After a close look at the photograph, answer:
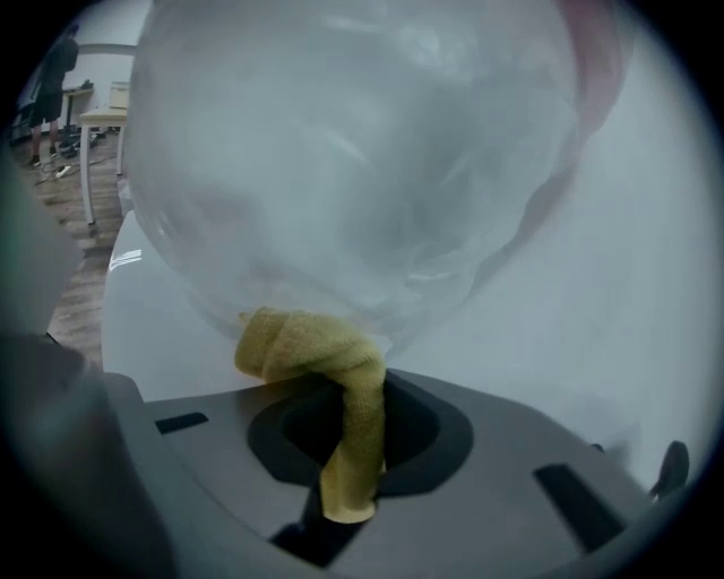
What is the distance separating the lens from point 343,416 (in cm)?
8.4

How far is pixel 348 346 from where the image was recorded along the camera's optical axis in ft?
0.276

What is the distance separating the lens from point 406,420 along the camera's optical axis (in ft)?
0.229

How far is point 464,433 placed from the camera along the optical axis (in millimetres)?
42

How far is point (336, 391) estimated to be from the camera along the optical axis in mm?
82

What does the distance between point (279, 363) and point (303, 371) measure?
0.56 inches

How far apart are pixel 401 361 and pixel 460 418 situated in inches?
7.40

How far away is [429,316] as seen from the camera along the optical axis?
0.655ft

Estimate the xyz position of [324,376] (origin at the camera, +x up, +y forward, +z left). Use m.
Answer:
(-0.049, 0.086, 0.022)

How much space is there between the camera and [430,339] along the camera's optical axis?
0.680 ft

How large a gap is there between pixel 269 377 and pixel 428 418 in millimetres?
88

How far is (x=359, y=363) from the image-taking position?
0.085 m

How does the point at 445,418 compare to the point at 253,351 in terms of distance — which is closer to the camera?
the point at 445,418

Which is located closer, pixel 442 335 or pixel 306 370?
pixel 306 370

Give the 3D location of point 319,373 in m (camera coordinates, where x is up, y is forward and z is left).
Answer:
(-0.049, 0.089, 0.025)

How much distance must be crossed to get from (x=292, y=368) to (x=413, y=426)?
0.230 feet

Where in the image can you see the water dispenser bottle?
(339, 170)

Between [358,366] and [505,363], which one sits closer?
[358,366]

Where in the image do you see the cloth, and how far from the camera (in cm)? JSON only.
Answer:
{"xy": [312, 351], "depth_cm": 8.4}
